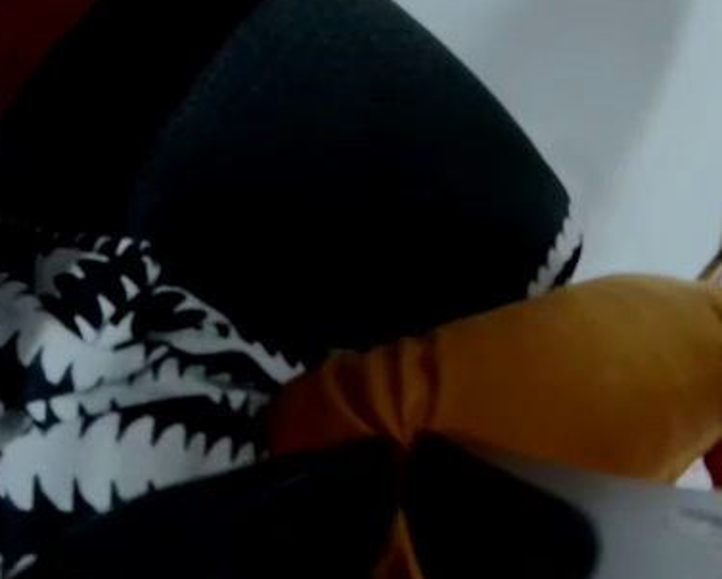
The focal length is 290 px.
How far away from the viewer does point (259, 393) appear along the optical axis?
180 millimetres

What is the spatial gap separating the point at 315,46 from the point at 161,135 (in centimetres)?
9.8

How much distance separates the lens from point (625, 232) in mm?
311

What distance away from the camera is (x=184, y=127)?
0.451 feet

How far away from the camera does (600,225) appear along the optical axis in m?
0.302

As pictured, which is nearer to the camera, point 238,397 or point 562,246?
point 238,397

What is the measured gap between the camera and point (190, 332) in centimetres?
17.1

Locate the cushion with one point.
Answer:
[594, 369]

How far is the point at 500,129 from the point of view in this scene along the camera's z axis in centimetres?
19.1

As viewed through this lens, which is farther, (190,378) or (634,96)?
(634,96)

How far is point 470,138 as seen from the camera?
182 millimetres

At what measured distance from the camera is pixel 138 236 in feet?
0.514

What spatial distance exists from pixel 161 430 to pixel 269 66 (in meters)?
0.198

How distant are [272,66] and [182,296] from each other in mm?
146

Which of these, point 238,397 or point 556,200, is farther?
point 556,200

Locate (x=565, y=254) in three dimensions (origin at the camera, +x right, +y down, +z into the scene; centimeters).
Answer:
(19.8, -3.6, 23.8)

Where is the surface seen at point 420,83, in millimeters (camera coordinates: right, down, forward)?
(35, -135, 163)

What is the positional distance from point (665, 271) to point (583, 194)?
1.026 feet
